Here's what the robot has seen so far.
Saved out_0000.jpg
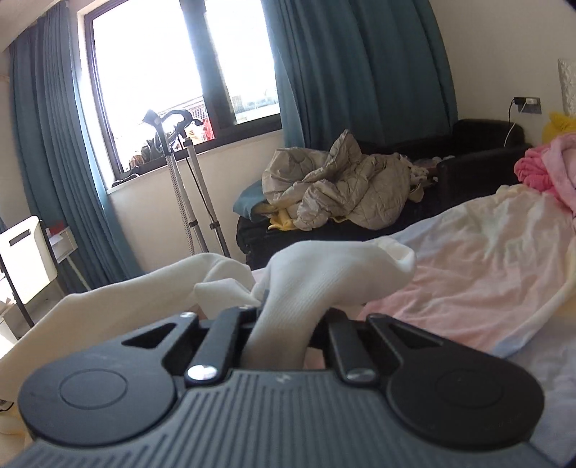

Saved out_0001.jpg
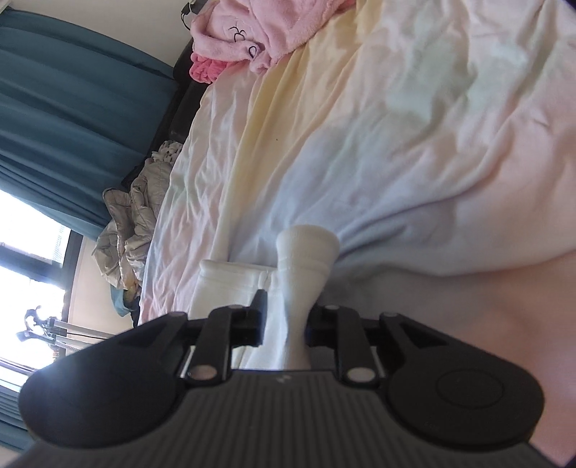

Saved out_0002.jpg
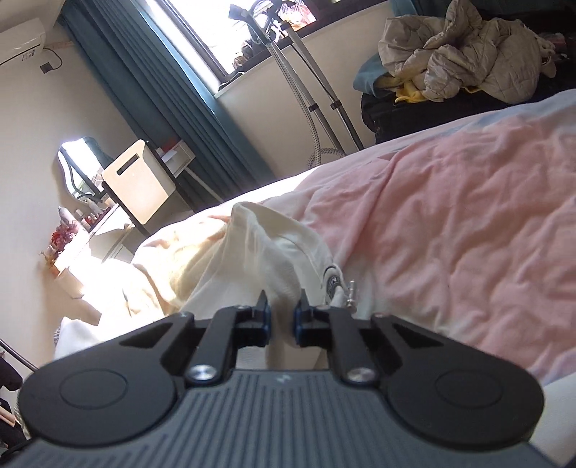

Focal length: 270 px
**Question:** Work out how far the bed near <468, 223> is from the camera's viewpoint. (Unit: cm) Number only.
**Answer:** 20.5

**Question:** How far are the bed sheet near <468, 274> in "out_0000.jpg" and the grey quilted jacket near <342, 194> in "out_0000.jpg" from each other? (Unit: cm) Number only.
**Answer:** 72.5

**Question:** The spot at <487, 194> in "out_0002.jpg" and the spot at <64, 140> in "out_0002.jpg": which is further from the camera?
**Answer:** spot at <64, 140> in "out_0002.jpg"

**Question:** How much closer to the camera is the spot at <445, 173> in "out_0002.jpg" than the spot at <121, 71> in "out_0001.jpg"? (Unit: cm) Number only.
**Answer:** 103.0

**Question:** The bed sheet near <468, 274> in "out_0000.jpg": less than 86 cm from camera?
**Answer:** Yep.

